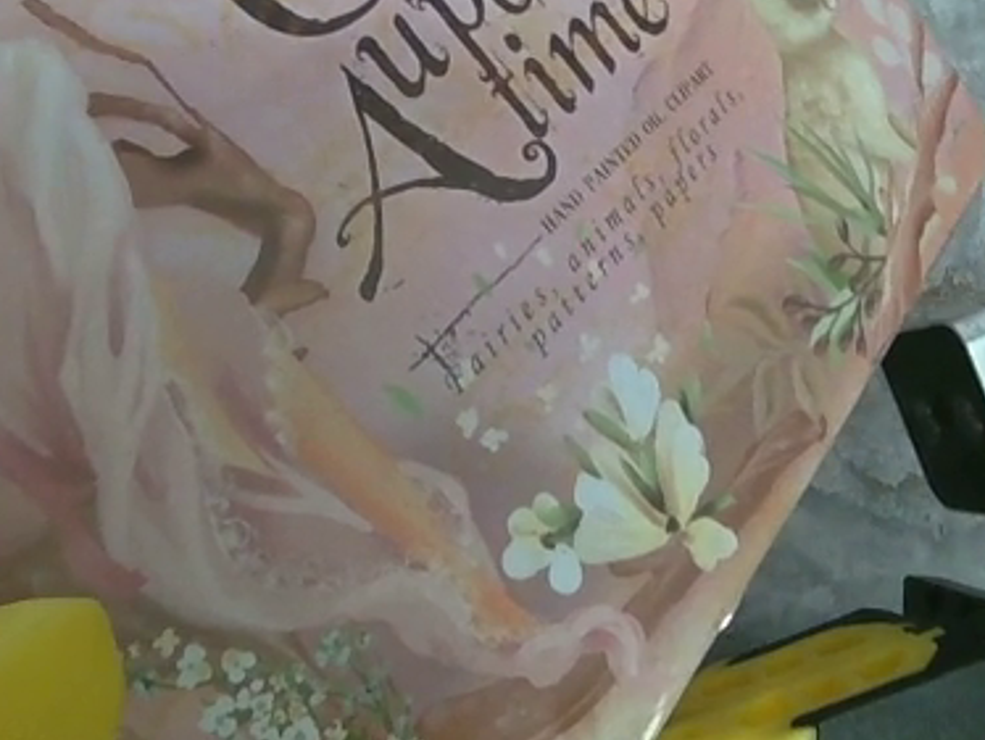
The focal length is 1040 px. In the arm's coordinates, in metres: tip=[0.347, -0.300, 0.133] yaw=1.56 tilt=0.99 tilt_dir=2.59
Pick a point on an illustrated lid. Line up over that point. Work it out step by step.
Illustrated lid: at (285, 167)
Going straight down, the gripper lands at: (429, 649)
Offset right in the picture ≈ -0.025 m
Offset up in the picture ≈ 0.053 m
Picture right, in the arm's axes = (cos(yaw), sin(yaw)) = (cos(1.56), sin(1.56)) = (0.011, 1.000)
Picture up, in the arm's axes = (-sin(yaw), cos(yaw)) = (-1.000, 0.011)
Move = offset right * picture right + offset up * picture up = -0.025 * (0.011, 1.000) + 0.053 * (-1.000, 0.011) = (-0.053, -0.024) m
Target = tip + move = (0.347, -0.300) + (-0.053, -0.024) = (0.294, -0.324) m
Length of the move = sqrt((-0.053)^2 + (-0.024)^2) = 0.058 m
Lined up to begin with (within 0.02 m)? 0.058 >= 0.02, so no
